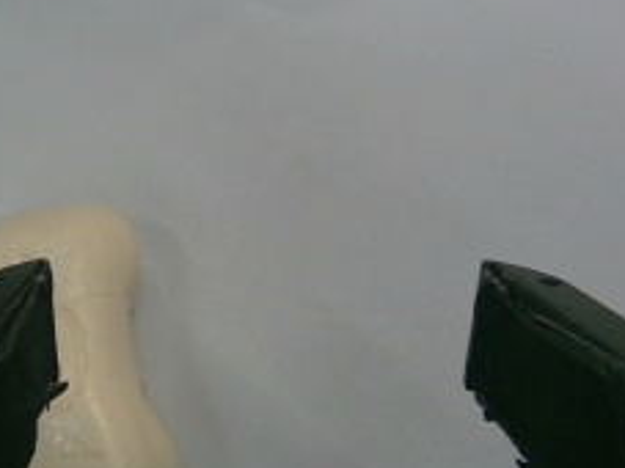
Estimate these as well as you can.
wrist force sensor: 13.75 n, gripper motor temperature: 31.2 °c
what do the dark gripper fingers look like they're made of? they look like they're made of black rubber or plastic.
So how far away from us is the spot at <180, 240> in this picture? ~18.9 centimetres
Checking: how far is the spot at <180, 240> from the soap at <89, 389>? ~6.4 centimetres
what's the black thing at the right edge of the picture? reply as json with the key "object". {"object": "gripper finger"}
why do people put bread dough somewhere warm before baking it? the warmth helps the yeast work so the dough rises.
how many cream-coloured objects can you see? there's just one cream-coloured object.
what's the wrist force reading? 13.75 n
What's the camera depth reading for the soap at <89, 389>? ~13.7 centimetres
